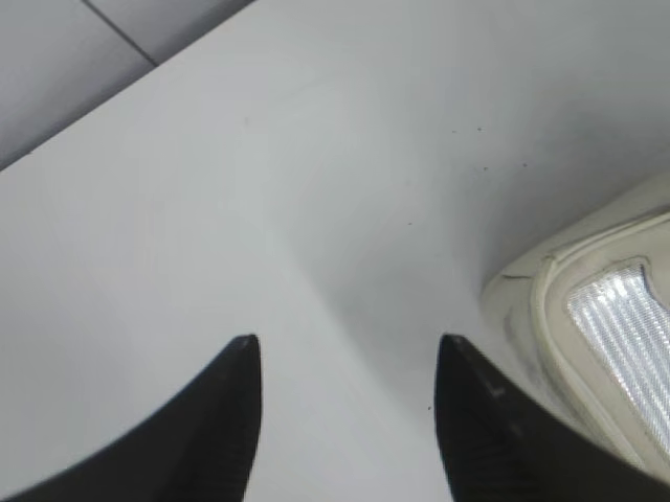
Operator: How far back from the lens is the bag at pixel (587, 315) (cm)? Format: JSON
Robot: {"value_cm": 24.1}
Operator: In this picture, how far from the camera is pixel (182, 414) (cm)? Format: JSON
Robot: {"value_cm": 8.3}
Operator: Pixel (575, 328) further away than pixel (582, 485)? Format: JSON
Robot: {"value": true}
Operator: In this picture, how far from the camera is pixel (160, 382) (cm)? Format: JSON
Robot: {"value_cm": 40.4}
Operator: How far does pixel (409, 47) lie from the point of view of this shot (cm)? Format: JSON
Robot: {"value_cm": 40.5}
